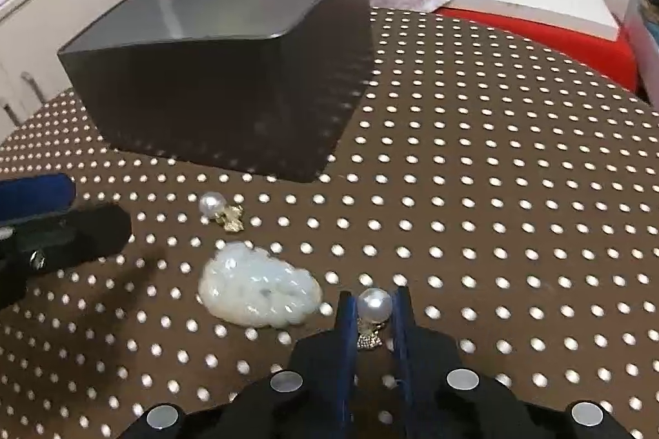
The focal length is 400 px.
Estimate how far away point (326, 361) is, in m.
0.087
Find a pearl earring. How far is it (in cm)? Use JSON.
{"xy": [376, 304], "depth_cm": 11.9}
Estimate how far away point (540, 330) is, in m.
0.122
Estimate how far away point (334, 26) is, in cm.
15.0
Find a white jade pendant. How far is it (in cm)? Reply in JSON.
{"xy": [259, 290], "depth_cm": 13.0}
